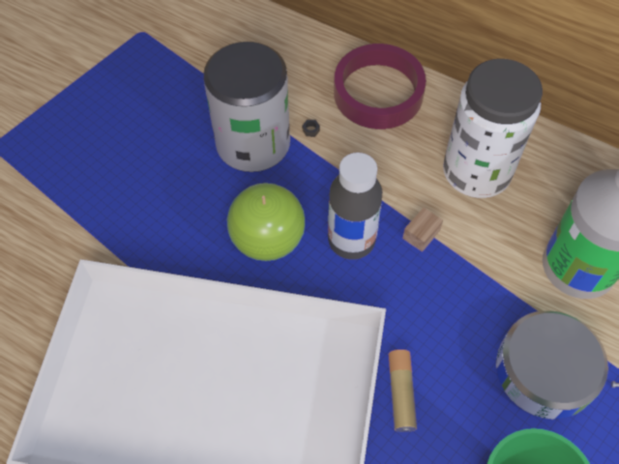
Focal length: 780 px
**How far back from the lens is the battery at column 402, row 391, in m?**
0.635 m

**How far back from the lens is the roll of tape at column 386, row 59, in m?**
0.820 m

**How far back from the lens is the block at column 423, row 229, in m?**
0.709 m

